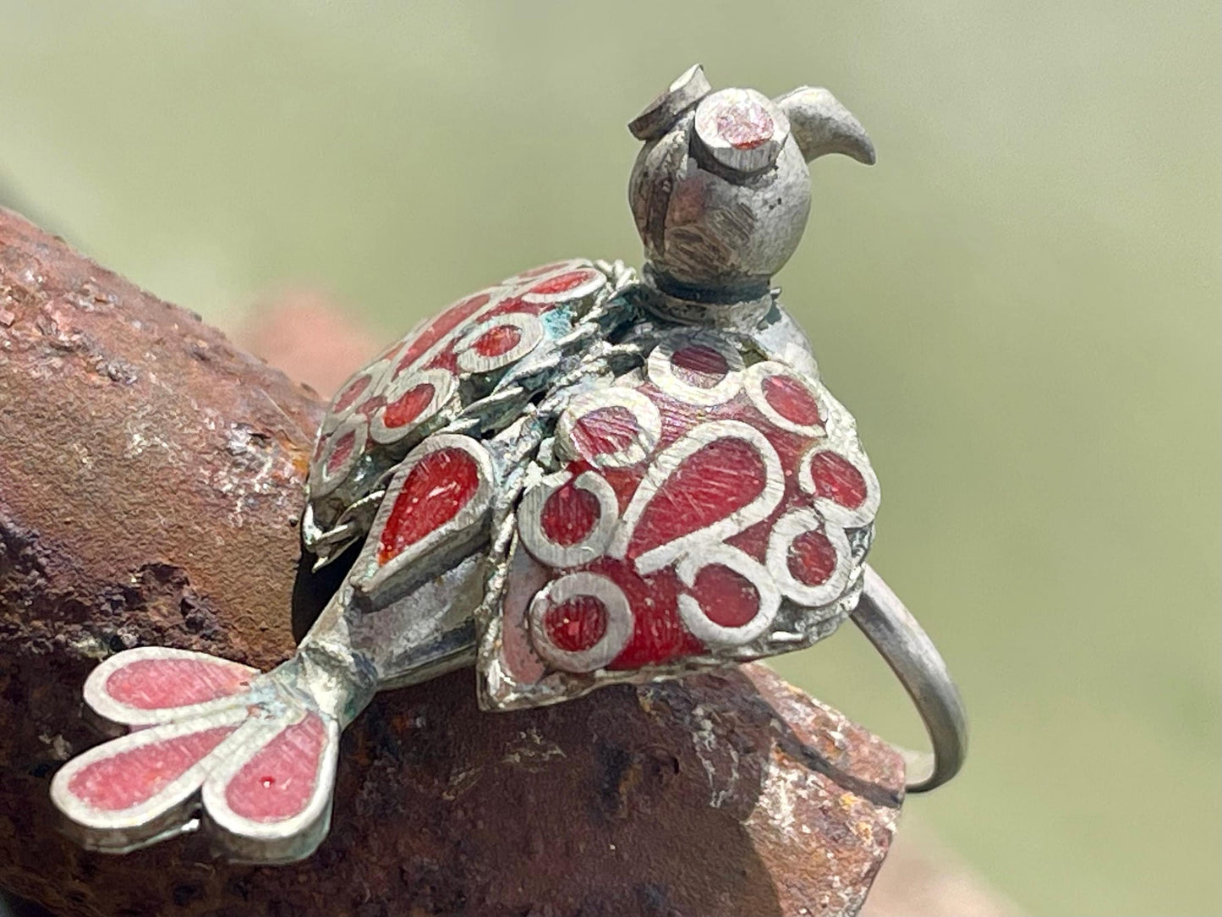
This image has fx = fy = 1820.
The distance from the camera to the teardrop shaped red inlay at (142, 769) is 2 inches.
The bird figurine at (546, 507) measures 1 inch across.
